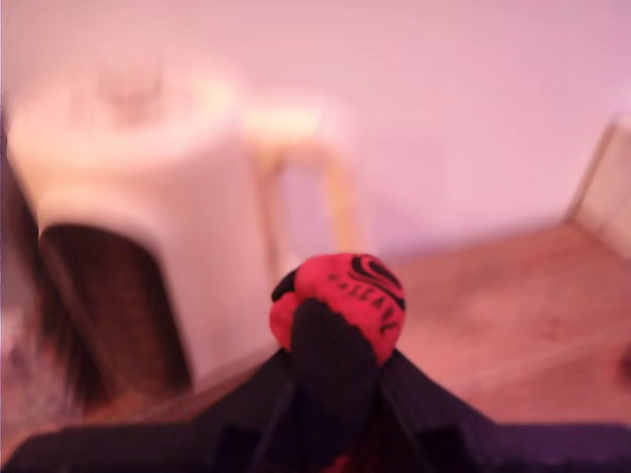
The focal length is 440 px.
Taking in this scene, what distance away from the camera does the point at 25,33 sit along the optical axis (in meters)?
0.300

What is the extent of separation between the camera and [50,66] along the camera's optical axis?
315 mm

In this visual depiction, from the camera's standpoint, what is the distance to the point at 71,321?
0.358 meters

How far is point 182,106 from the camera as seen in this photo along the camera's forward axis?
0.275 meters

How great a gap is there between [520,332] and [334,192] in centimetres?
29.4

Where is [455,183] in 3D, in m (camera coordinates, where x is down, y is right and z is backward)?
(-0.063, 0.153, -0.497)

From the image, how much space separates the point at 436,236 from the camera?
0.538 m

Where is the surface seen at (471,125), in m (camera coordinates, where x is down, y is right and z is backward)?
(-0.117, 0.157, -0.456)

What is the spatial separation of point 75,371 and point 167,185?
0.220m

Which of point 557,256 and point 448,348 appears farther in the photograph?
point 557,256

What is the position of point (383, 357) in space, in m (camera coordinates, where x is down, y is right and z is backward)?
(0.027, 0.015, -0.103)

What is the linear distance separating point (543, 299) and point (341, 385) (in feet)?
1.564

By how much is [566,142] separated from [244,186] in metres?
0.417

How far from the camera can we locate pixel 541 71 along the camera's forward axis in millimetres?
445

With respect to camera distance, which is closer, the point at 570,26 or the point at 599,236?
the point at 570,26

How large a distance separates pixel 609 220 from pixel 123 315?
567 millimetres

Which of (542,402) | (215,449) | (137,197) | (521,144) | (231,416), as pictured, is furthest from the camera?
(521,144)

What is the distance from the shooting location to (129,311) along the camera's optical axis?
27.9 cm

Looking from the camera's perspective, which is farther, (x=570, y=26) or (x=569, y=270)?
(x=569, y=270)

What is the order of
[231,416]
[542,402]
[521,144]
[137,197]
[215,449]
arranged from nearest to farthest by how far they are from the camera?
[215,449] → [231,416] → [137,197] → [542,402] → [521,144]

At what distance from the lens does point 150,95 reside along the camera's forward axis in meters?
0.280

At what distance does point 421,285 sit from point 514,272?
0.380 feet

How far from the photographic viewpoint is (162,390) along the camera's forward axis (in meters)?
0.323
